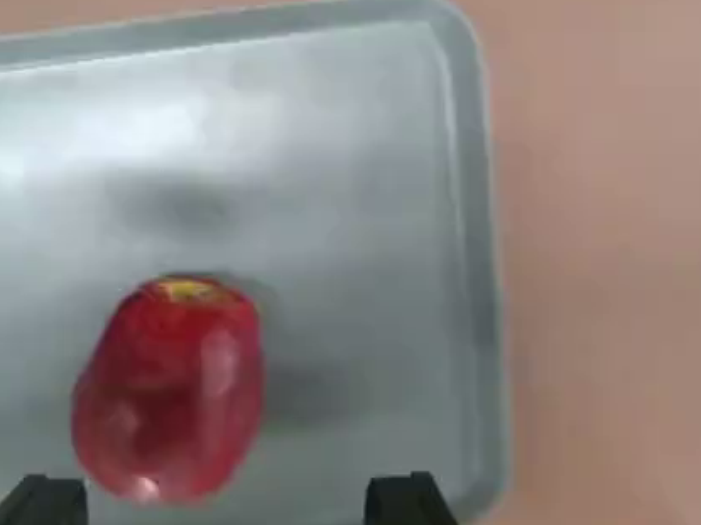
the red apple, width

approximately 71 mm

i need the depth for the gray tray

approximately 298 mm

